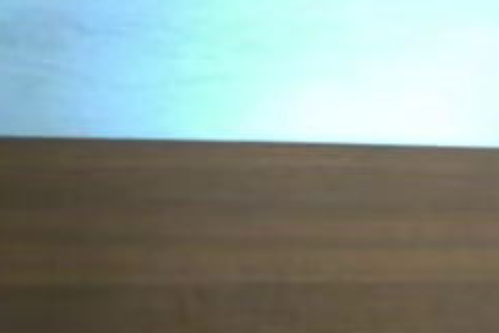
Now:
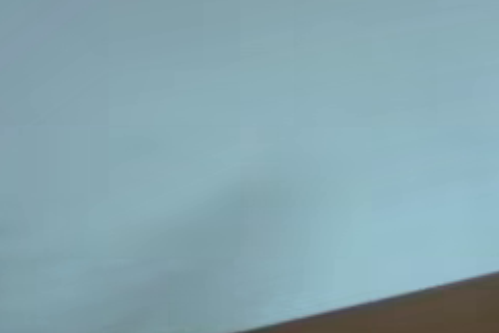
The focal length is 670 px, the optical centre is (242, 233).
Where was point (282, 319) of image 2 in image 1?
[294, 139]
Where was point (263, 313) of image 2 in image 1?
[280, 130]
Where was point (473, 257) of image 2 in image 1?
[474, 130]
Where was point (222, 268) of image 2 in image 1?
[261, 80]
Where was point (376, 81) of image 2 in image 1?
out of view
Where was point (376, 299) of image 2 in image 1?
[380, 143]
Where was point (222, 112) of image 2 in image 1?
out of view
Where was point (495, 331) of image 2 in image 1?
[472, 198]
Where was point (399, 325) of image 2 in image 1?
[393, 171]
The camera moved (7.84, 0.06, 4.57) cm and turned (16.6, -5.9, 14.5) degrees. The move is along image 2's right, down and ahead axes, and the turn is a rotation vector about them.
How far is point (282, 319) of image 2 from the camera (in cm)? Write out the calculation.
Same point in image 1: (294, 139)
Lens distortion: small
With the camera's turn undone = (294, 139) rotated by (-16.6, 5.9, -14.5) degrees = (363, 314)
Parallax in x = 363 - 282 = 81 px
Pixels from centre = 363 - 242 = 121 px
Depth = (focal length · move right - pixels from centre · move ahead) / parallax = (670 · 7.84 - 121 · 4.57) / 81 = (5252.8 - 552.97) / 81 = 4699.83 / 81 = 58.0 cm
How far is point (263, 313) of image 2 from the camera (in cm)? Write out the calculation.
Same point in image 1: (280, 130)
Lens distortion: small
With the camera's turn undone = (280, 130) rotated by (-16.6, 5.9, -14.5) degrees = (347, 308)
Parallax in x = 347 - 263 = 84 px
Pixels from centre = 347 - 242 = 105 px
Depth = (focal length · move right - pixels from centre · move ahead) / parallax = (670 · 7.84 - 105 · 4.57) / 84 = (5252.8 - 479.85) / 84 = 4772.95 / 84 = 56.8 cm
